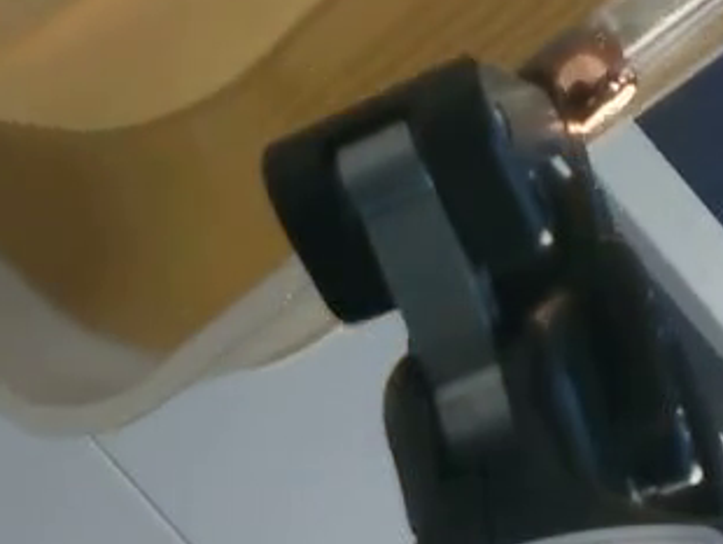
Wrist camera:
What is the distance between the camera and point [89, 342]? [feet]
1.3ft

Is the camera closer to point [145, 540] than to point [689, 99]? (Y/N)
Y

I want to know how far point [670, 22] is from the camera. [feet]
1.0ft

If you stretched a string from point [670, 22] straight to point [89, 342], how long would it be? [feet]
0.6ft

